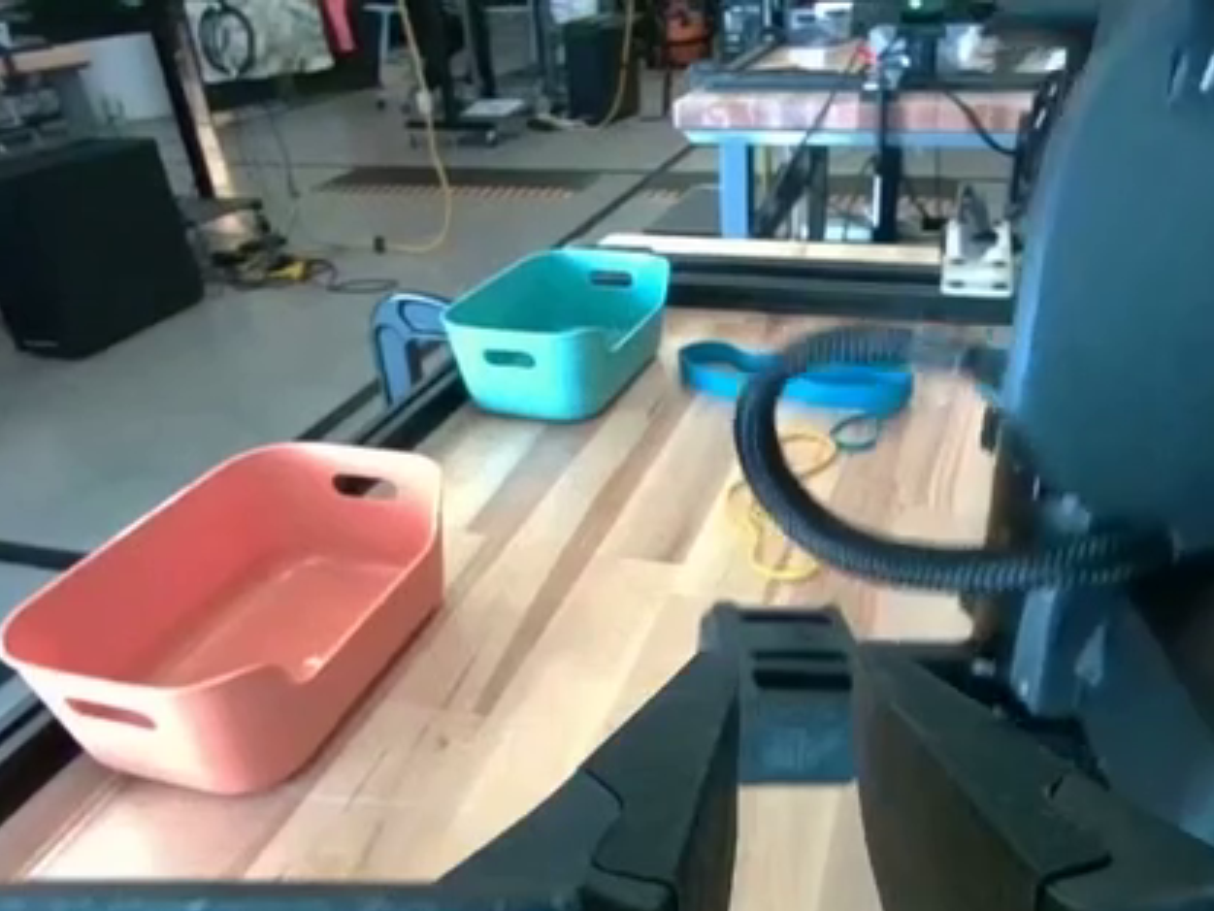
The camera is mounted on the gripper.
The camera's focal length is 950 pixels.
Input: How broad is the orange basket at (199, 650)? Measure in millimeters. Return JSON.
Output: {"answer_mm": 156}
